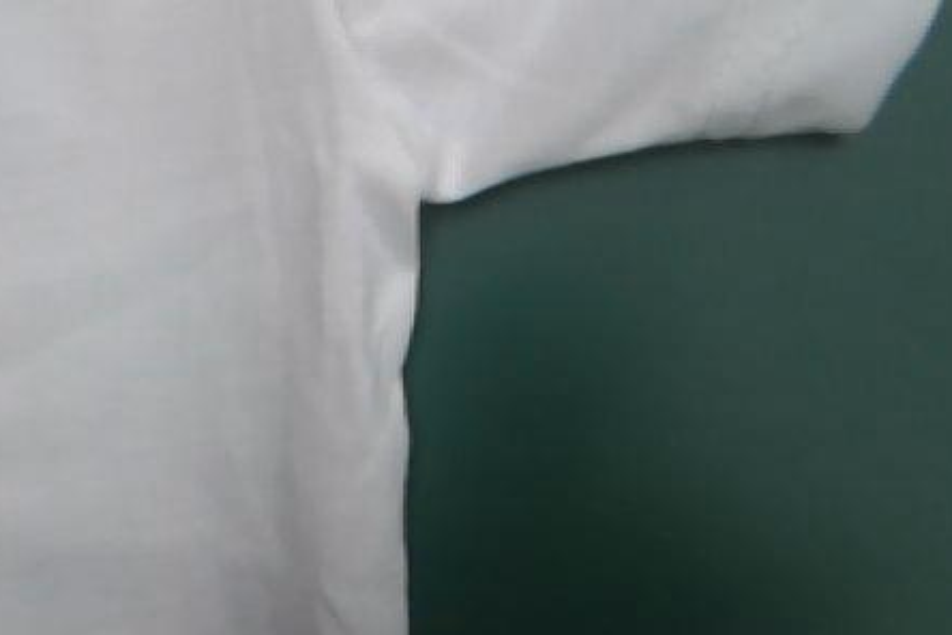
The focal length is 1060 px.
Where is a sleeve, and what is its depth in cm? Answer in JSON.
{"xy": [496, 91], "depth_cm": 15.4}
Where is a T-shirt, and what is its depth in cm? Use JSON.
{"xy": [31, 290], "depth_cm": 17.1}
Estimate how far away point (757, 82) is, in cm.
14.6
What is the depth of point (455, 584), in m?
0.164
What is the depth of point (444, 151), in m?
0.156
